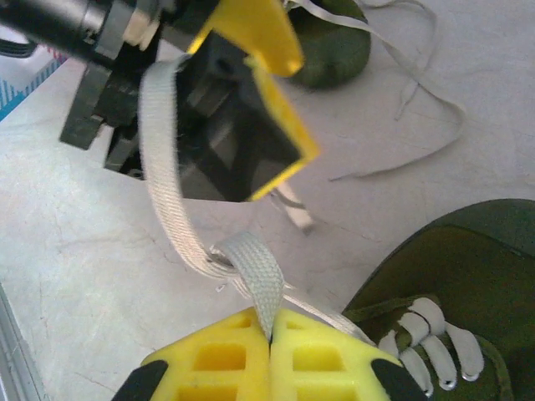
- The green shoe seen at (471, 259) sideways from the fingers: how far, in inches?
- Right 4.4 inches
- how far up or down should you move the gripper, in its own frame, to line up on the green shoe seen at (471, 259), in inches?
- Down 1.4 inches
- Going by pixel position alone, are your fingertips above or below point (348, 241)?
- Below
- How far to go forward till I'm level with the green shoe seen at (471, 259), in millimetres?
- 80 millimetres
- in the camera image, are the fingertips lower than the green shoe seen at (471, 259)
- Yes
